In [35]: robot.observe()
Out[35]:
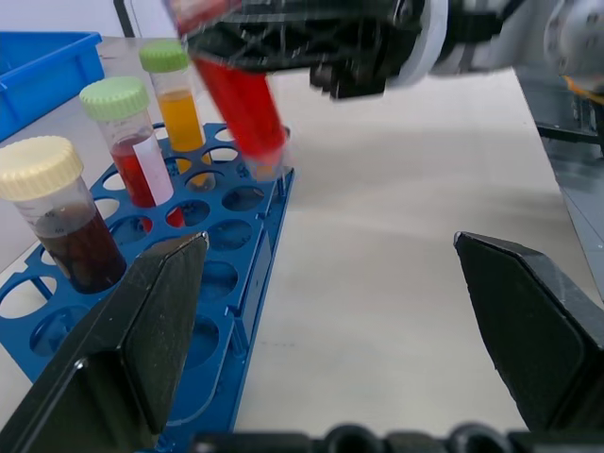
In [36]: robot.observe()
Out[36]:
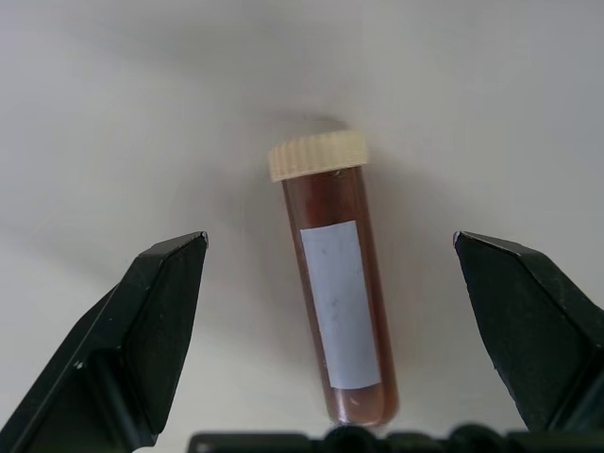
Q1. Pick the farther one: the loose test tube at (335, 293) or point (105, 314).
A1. loose test tube at (335, 293)

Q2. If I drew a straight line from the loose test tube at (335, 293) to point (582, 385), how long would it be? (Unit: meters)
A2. 0.07

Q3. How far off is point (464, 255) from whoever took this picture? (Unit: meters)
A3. 0.10

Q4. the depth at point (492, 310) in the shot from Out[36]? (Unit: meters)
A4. 0.09

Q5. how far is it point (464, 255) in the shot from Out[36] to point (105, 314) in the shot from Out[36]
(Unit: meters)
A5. 0.08

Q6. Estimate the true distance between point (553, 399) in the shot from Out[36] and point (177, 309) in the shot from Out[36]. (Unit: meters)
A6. 0.07

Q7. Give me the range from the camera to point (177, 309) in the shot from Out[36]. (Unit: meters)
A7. 0.08

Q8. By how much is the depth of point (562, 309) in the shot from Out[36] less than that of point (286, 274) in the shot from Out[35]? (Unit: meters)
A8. 0.19

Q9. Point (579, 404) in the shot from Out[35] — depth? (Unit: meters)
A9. 0.06

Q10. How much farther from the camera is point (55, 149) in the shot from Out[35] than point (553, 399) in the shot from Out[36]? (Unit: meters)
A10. 0.09

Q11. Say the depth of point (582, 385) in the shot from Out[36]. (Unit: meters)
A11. 0.06

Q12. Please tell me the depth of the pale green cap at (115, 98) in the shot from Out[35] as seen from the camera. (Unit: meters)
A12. 0.20

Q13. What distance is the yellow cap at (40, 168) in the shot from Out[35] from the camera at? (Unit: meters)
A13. 0.15

